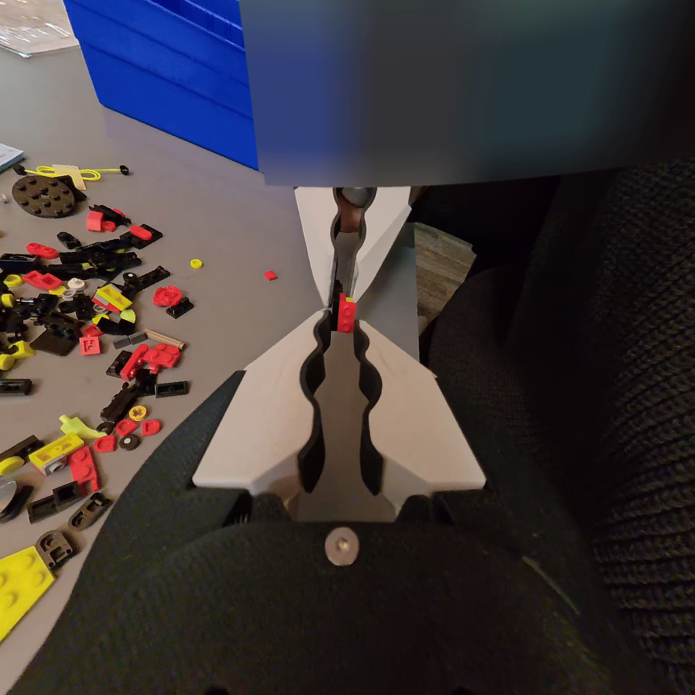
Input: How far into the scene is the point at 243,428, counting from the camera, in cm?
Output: about 7.6 cm
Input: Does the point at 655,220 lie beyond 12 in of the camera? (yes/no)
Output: no
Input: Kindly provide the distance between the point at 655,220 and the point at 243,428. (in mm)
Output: about 193 mm
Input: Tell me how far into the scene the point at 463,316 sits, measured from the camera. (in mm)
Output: about 270 mm
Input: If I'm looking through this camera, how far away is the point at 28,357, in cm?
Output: about 15.4 cm
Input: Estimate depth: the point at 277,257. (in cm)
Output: about 27.0 cm
